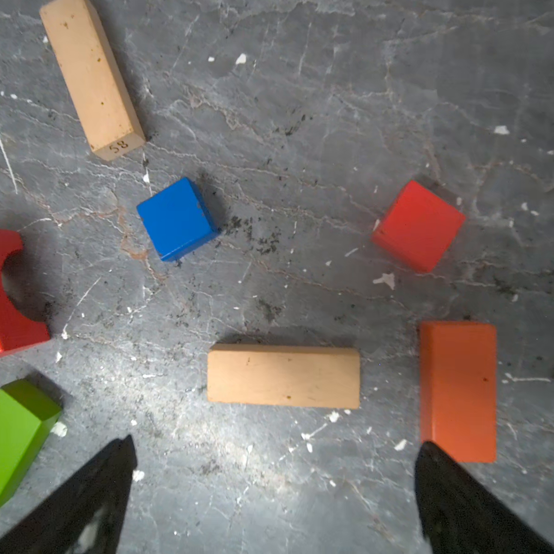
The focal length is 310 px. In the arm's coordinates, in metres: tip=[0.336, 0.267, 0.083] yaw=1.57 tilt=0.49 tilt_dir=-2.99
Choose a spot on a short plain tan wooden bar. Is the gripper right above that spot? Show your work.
Short plain tan wooden bar: pixel (284, 377)
Going straight down, the gripper lands at: (279, 390)
Gap right in the picture ≈ 0.002 m
Gap up in the picture ≈ 0.006 m
Picture right, in the arm's axes = (cos(yaw), sin(yaw)) = (cos(1.57), sin(1.57)) = (0.001, 1.000)
Picture up, in the arm's axes = (-sin(yaw), cos(yaw)) = (-1.000, 0.001)
Move = gap right · picture right + gap up · picture up = 0.002 · (0.001, 1.000) + 0.006 · (-1.000, 0.001) = (-0.006, 0.002) m
New position = tip + move = (0.336, 0.267) + (-0.006, 0.002) = (0.330, 0.269) m
Distance to move = √((-0.006)² + 0.002²) = 0.006 m
Lined up (within 0.02 m)? 0.006 < 0.02, so yes
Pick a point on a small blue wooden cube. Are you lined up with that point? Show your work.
Small blue wooden cube: pixel (178, 218)
Going straight down, the gripper lands at: (279, 390)
Gap right in the picture ≈ -0.050 m
Gap up in the picture ≈ 0.079 m
Picture right, in the arm's axes = (cos(yaw), sin(yaw)) = (cos(1.57), sin(1.57)) = (0.001, 1.000)
Picture up, in the arm's axes = (-sin(yaw), cos(yaw)) = (-1.000, 0.001)
Move = gap right · picture right + gap up · picture up = -0.050 · (0.001, 1.000) + 0.079 · (-1.000, 0.001) = (-0.079, -0.050) m
New position = tip + move = (0.336, 0.267) + (-0.079, -0.050) = (0.257, 0.217) m
Distance to move = √((-0.079)² + (-0.050)²) = 0.093 m
Lined up (within 0.02 m)? 0.093 ≥ 0.02, so no
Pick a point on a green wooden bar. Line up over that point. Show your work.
Green wooden bar: pixel (3, 446)
Going straight down, the gripper lands at: (279, 390)
Gap right in the picture ≈ -0.147 m
Gap up in the picture ≈ -0.031 m
Picture right, in the arm's axes = (cos(yaw), sin(yaw)) = (cos(1.57), sin(1.57)) = (0.001, 1.000)
Picture up, in the arm's axes = (-sin(yaw), cos(yaw)) = (-1.000, 0.001)
Move = gap right · picture right + gap up · picture up = -0.147 · (0.001, 1.000) + (-0.031) · (-1.000, 0.001) = (0.031, -0.147) m
New position = tip + move = (0.336, 0.267) + (0.031, -0.147) = (0.367, 0.120) m
Distance to move = √(0.031² + (-0.147)²) = 0.150 m
Already lined up (within 0.02 m)? 0.150 ≥ 0.02, so no
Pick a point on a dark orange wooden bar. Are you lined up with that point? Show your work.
Dark orange wooden bar: pixel (457, 388)
Going straight down, the gripper lands at: (279, 390)
Gap right in the picture ≈ 0.083 m
Gap up in the picture ≈ 0.002 m
Picture right, in the arm's axes = (cos(yaw), sin(yaw)) = (cos(1.57), sin(1.57)) = (0.001, 1.000)
Picture up, in the arm's axes = (-sin(yaw), cos(yaw)) = (-1.000, 0.001)
Move = gap right · picture right + gap up · picture up = 0.083 · (0.001, 1.000) + 0.002 · (-1.000, 0.001) = (-0.002, 0.083) m
New position = tip + move = (0.336, 0.267) + (-0.002, 0.083) = (0.334, 0.350) m
Distance to move = √((-0.002)² + 0.083²) = 0.083 m
Lined up (within 0.02 m)? 0.083 ≥ 0.02, so no
